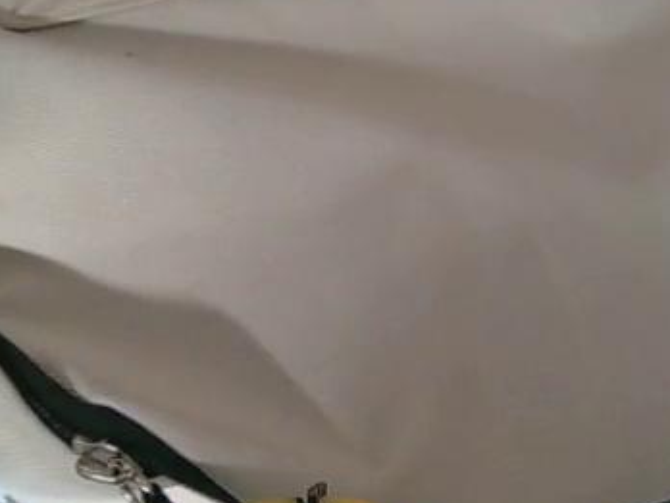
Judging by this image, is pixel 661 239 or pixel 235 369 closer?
pixel 235 369

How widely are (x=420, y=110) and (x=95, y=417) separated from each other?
0.388 feet

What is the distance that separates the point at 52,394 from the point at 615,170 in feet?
0.534

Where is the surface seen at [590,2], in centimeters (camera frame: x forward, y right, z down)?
(22.5, 7.5, -7.3)

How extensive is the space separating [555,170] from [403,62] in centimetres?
5.3

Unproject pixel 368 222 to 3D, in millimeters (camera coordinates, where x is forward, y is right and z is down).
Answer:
(204, 9, -8)

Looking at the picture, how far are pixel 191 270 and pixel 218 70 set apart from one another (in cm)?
5.7

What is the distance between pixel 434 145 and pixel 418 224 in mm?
23

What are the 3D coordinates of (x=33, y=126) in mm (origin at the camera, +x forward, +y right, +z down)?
(183, -75, -31)

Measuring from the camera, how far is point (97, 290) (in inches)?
7.15

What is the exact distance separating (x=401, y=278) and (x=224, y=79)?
0.237 feet

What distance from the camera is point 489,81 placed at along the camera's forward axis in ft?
0.710

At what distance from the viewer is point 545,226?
8.34 inches

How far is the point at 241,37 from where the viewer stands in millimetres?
210

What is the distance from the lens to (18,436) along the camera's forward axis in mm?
172

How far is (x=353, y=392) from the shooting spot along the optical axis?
0.635 feet

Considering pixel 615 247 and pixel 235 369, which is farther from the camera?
pixel 615 247

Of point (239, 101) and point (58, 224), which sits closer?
point (58, 224)

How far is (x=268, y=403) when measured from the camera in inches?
7.35

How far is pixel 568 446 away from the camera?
205mm

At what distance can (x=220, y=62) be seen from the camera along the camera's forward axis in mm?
206
